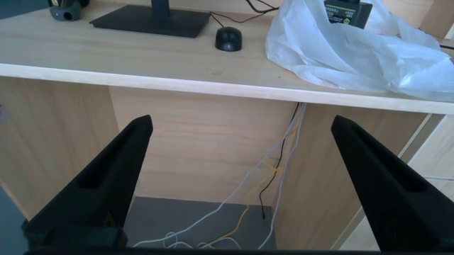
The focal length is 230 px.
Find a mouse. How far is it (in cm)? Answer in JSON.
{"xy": [229, 36], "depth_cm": 40.5}
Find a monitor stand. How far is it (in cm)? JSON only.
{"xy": [161, 20], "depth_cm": 49.9}
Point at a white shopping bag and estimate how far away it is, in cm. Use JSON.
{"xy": [385, 57], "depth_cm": 24.4}
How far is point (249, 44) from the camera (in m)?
0.44
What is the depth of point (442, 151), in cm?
38.3
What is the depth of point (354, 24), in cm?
32.5
